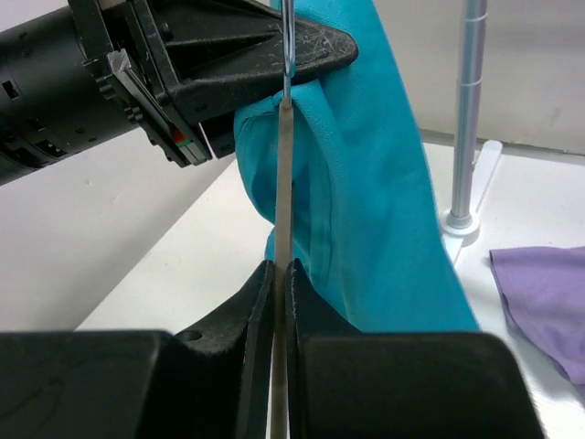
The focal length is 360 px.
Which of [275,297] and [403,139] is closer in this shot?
[275,297]

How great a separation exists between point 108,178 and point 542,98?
78.1cm

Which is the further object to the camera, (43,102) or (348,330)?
(43,102)

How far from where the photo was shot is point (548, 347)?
38.3 centimetres

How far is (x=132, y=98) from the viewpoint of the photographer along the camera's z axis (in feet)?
0.47

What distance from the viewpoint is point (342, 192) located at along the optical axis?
0.18m

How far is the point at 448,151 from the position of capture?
671mm

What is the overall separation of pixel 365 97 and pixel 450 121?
1.925 ft

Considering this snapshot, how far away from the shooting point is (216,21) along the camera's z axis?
0.16 metres

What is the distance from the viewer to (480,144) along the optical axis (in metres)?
0.67

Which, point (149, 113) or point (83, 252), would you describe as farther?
point (83, 252)

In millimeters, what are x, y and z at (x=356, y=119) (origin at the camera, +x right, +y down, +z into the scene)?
(33, -54, 189)

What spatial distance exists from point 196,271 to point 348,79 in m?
0.57

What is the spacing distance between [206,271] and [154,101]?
1.828 ft

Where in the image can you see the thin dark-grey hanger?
(281, 183)

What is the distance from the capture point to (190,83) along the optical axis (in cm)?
14.2

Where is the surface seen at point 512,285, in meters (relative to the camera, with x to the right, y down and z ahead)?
(0.285, 0.083, 0.467)

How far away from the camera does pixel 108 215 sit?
0.73 metres
